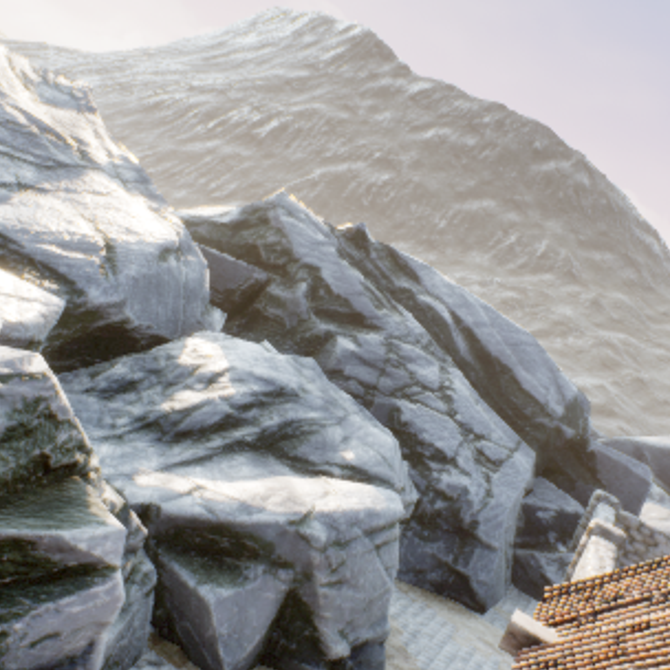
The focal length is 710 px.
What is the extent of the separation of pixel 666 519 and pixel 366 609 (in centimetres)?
1615

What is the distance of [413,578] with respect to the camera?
1549 centimetres

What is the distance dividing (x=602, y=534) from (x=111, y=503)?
922 cm

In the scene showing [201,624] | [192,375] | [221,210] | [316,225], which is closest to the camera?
[201,624]

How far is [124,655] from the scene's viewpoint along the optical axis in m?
8.35

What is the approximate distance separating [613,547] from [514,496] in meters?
4.17

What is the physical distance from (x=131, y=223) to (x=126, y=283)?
2453mm

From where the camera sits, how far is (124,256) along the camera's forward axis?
498 inches

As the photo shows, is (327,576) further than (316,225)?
No

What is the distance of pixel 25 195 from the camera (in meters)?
12.8

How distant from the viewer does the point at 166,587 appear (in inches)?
371

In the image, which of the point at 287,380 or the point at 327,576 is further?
the point at 287,380

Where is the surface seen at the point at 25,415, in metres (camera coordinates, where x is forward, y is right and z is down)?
(5.77, -2.42, 0.63)

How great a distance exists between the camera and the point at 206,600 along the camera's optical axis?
29.3 ft

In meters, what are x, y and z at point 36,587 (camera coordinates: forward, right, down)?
(5.29, -2.12, 1.81)

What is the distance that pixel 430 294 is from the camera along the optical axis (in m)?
22.0

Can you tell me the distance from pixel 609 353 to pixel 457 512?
56506mm

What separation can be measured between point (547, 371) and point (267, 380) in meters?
12.5

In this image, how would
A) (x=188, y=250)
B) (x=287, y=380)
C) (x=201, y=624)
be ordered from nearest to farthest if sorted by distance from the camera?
(x=201, y=624)
(x=287, y=380)
(x=188, y=250)

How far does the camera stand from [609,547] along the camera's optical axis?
12.3 m

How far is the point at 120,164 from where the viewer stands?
16393mm

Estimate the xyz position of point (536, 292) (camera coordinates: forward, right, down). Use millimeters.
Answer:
(78431, 23062, -4879)

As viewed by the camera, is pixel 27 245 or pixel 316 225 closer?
pixel 27 245
